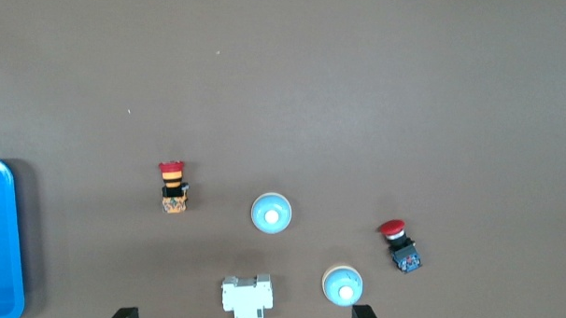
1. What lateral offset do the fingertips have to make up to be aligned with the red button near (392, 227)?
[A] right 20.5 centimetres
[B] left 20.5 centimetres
[A]
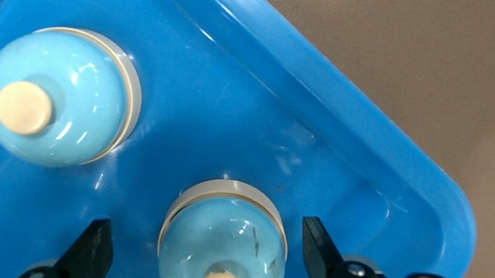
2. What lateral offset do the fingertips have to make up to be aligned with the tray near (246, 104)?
Right 2.0 centimetres.
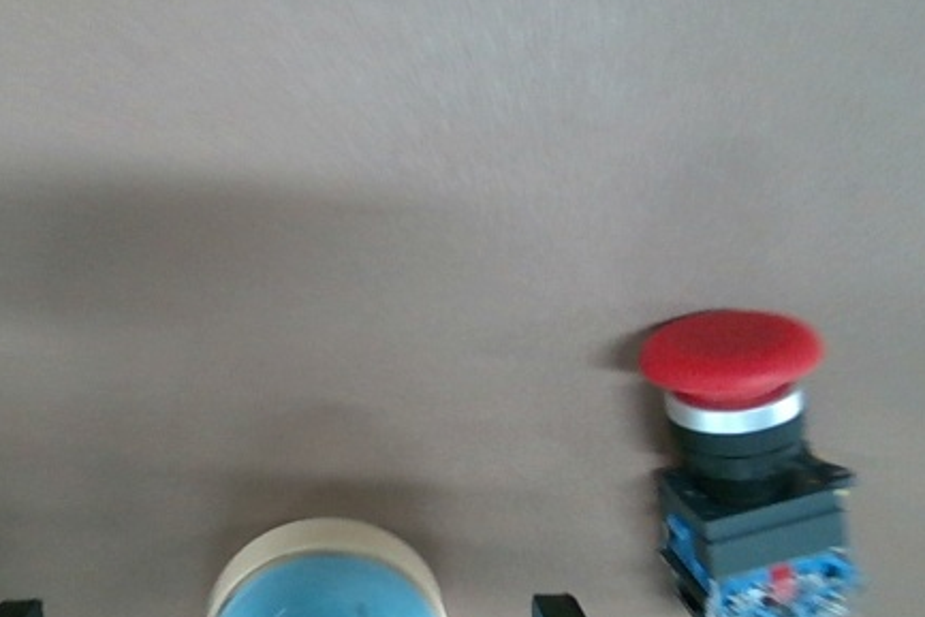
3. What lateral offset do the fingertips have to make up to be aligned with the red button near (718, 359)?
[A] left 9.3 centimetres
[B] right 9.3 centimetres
[B]
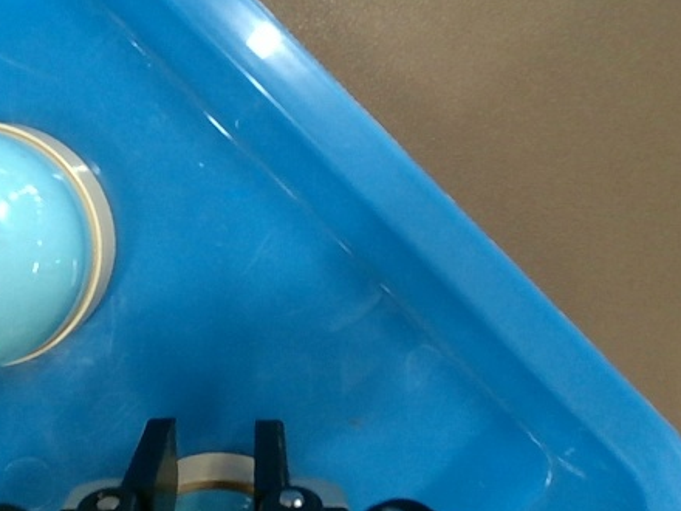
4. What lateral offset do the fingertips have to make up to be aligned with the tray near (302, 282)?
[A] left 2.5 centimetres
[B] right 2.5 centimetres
[B]
